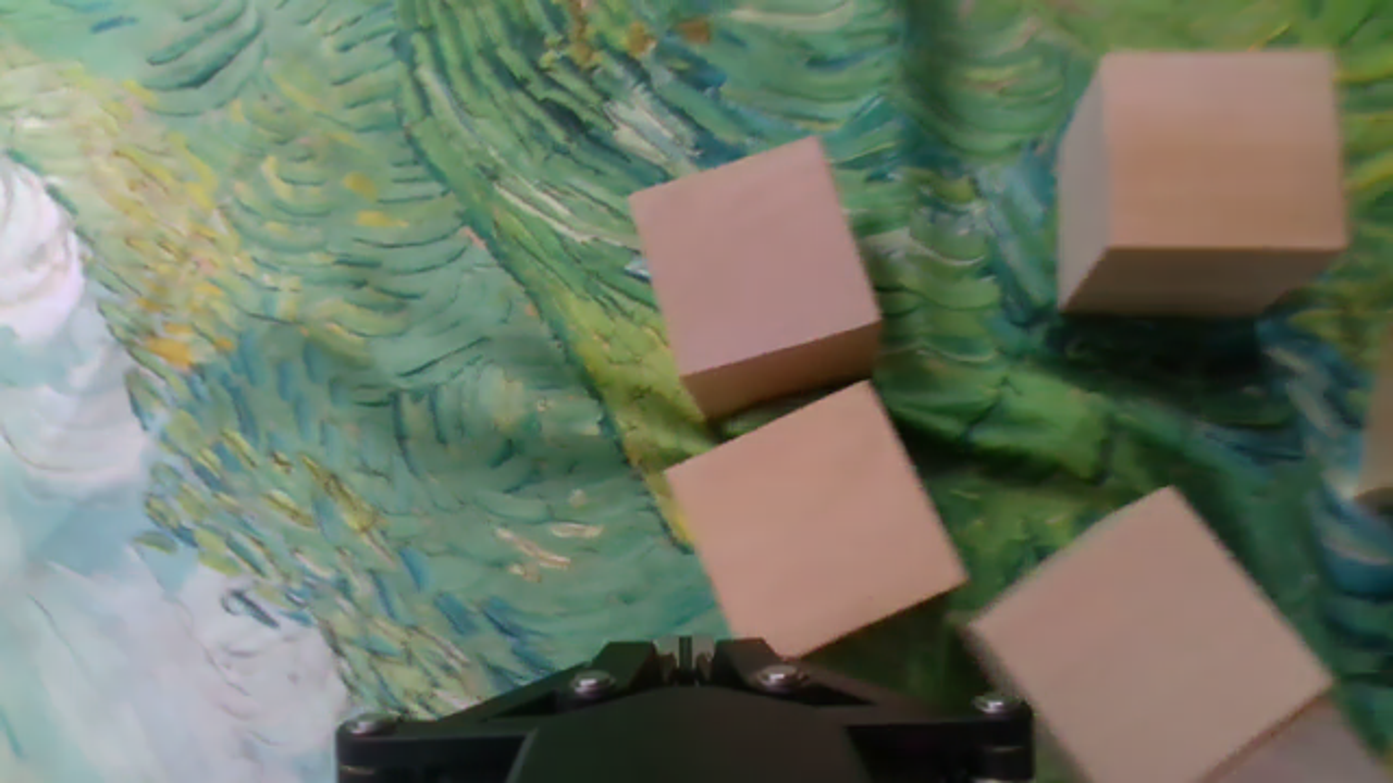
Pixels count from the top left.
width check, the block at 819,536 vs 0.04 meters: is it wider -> Yep.
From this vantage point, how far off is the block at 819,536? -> 10.2 inches.
